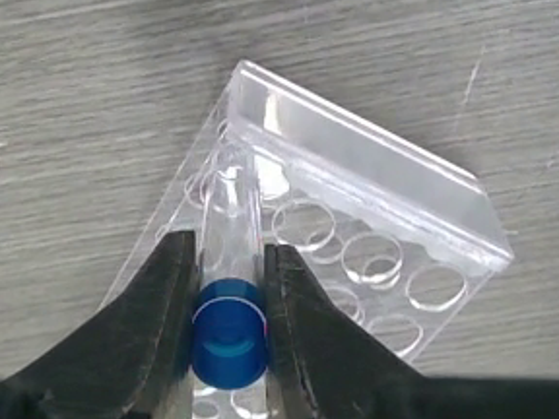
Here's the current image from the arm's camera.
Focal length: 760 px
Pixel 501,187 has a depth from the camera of 0.214 m.
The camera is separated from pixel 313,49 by 0.190 m.
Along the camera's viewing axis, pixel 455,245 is 0.190 m out.
